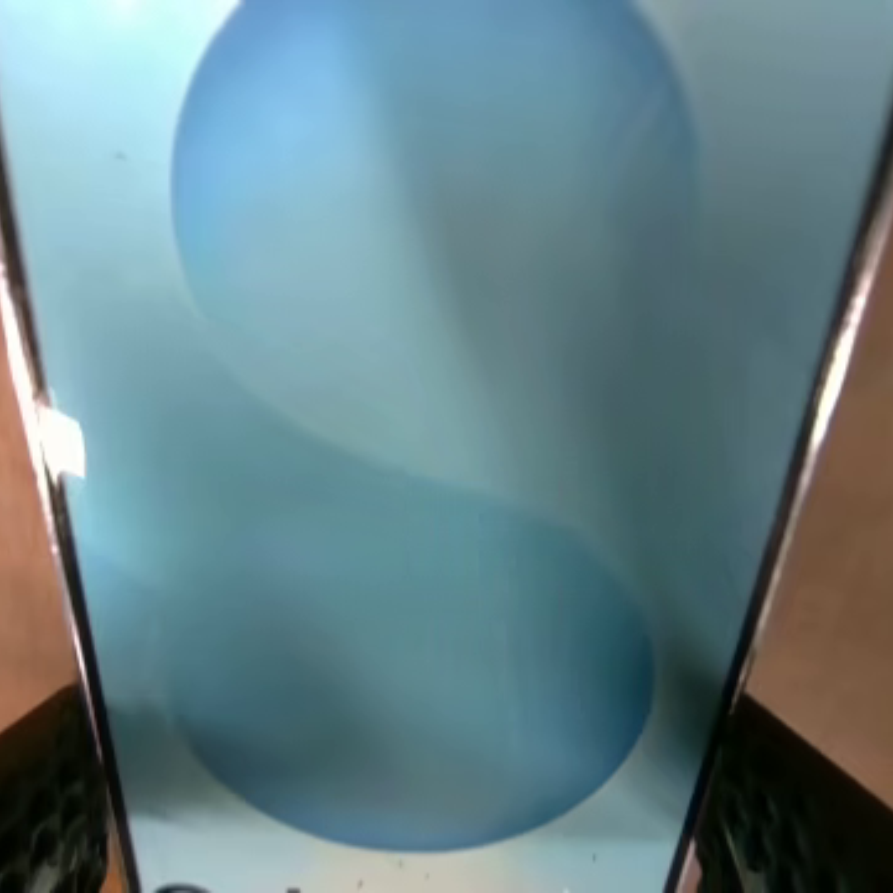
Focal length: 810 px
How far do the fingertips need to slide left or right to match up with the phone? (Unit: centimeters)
right by 0.3 centimetres
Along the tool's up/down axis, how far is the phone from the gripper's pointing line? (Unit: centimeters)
up by 6.0 centimetres
